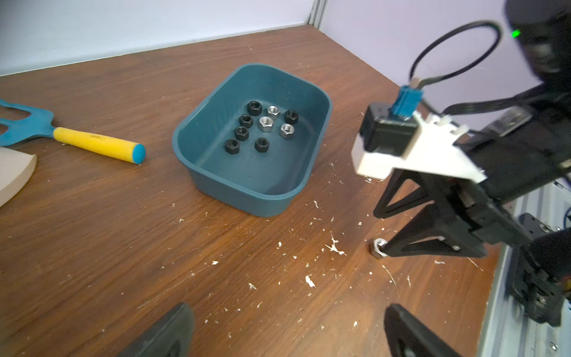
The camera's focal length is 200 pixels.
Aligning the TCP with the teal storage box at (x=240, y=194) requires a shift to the left.
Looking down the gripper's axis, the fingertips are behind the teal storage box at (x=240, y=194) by 13.6 cm.
